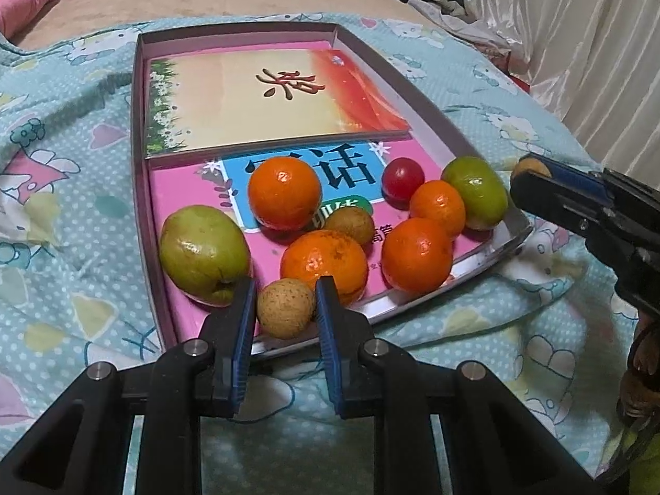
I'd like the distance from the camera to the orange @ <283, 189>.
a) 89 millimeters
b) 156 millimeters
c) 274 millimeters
b
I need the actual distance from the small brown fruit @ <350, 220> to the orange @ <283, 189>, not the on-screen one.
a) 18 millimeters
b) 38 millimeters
b
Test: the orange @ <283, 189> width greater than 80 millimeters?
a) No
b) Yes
a
